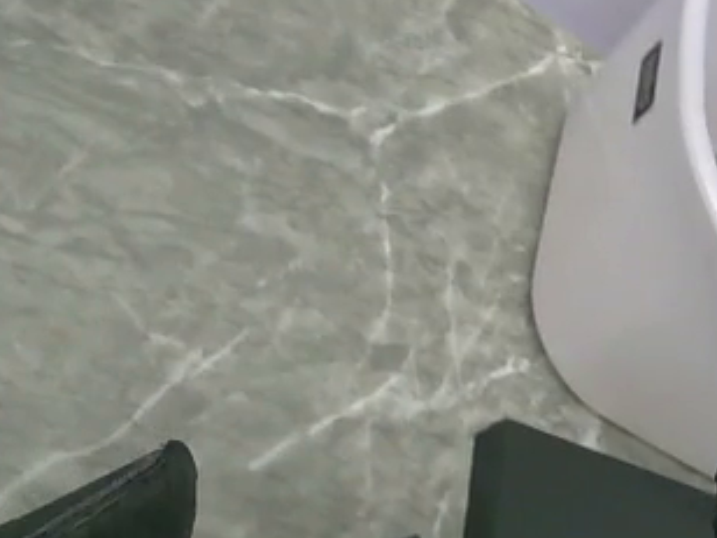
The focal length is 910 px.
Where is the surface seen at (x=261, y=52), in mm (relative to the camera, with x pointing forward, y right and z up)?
(447, -43, 99)

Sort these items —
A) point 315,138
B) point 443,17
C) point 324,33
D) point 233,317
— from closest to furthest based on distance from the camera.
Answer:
point 233,317, point 315,138, point 324,33, point 443,17

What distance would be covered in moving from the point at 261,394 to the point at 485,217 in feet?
0.532

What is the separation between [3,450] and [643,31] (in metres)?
0.332

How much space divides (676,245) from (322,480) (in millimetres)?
166

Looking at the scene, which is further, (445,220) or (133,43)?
(445,220)

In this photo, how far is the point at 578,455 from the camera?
39.4cm

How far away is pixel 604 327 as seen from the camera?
1.299 ft

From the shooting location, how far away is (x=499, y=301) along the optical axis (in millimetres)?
447

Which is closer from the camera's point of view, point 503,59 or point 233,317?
point 233,317

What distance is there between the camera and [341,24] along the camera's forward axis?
0.479 meters

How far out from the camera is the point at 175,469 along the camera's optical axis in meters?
0.145

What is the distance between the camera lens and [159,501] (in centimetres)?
13.6

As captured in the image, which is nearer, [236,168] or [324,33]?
[236,168]

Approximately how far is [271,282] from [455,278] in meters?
0.095

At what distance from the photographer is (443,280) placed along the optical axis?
436mm

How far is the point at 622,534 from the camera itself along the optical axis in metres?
0.385

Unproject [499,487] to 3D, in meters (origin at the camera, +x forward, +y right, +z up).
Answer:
(0.369, 0.058, -0.091)

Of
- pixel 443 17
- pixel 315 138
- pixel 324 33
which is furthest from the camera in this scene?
pixel 443 17

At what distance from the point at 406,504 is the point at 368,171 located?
161 mm

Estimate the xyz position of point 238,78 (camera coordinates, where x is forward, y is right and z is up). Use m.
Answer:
(0.434, -0.052, 0.085)

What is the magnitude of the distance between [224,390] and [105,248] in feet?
0.231

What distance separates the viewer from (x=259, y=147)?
422 mm
